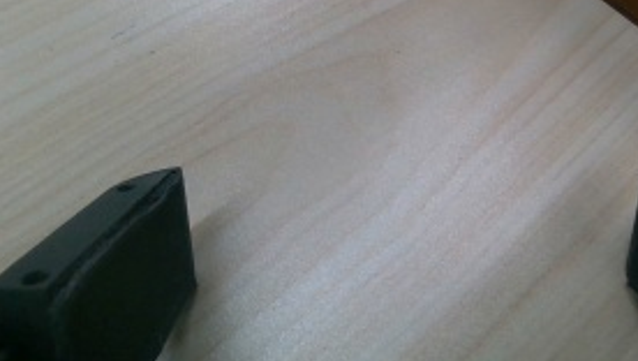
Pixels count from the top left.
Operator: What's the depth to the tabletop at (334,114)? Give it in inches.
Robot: It's about 4.9in away.
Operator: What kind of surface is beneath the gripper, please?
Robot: A pale wood-grain surface
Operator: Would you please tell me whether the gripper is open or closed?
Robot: The gripper is open.
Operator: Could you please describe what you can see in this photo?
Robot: The photo looks down at a pale surface with a wood-grain pattern, which is mostly bare. A dark gripper finger with small round holes reaches in at the lower left, and part of another dark finger shows at the right edge. A small patch of something brown is visible in the top right corner.
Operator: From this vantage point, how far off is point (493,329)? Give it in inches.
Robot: I'd say 4.0in.
